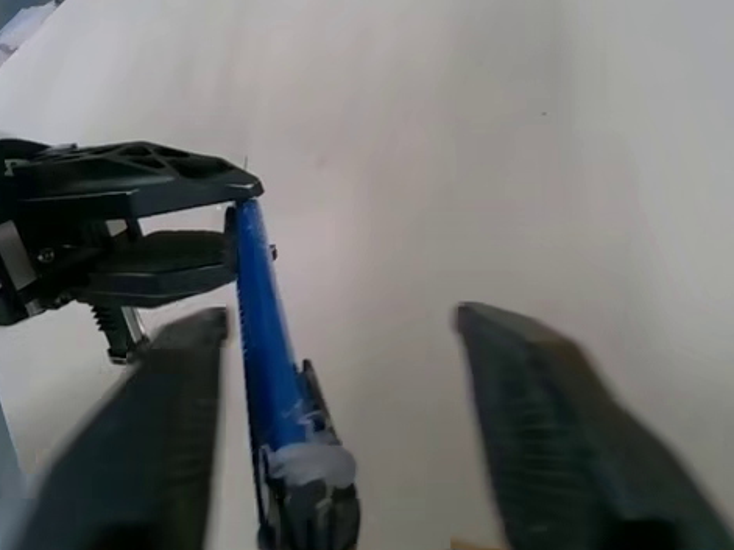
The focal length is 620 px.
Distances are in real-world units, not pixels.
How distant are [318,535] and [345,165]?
236 mm

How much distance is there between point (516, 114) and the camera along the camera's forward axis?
10.36 inches

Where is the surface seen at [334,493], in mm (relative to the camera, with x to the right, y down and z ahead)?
(-4, 27, 76)

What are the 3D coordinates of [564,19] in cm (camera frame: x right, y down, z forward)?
(8.6, -11.2, 27.5)

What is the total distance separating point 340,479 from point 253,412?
0.02 meters

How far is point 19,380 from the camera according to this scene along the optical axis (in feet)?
1.10

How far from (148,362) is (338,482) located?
32 mm

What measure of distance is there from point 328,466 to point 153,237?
12.3cm

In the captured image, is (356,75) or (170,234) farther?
(356,75)

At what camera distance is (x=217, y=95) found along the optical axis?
0.38 m

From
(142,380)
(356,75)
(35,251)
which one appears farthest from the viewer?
(356,75)

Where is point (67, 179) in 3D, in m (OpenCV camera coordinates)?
(-0.078, -0.025, 0.154)

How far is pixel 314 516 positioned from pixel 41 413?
0.29 metres

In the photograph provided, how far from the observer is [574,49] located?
0.27m

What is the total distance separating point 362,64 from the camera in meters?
0.32

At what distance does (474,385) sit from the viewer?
9.9cm

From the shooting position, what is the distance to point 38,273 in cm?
16.5

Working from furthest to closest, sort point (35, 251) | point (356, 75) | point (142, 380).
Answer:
point (356, 75) > point (35, 251) > point (142, 380)

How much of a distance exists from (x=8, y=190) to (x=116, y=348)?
0.06 meters

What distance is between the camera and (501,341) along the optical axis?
0.09 metres

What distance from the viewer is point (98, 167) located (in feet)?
0.51

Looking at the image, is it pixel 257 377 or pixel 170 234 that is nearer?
pixel 257 377
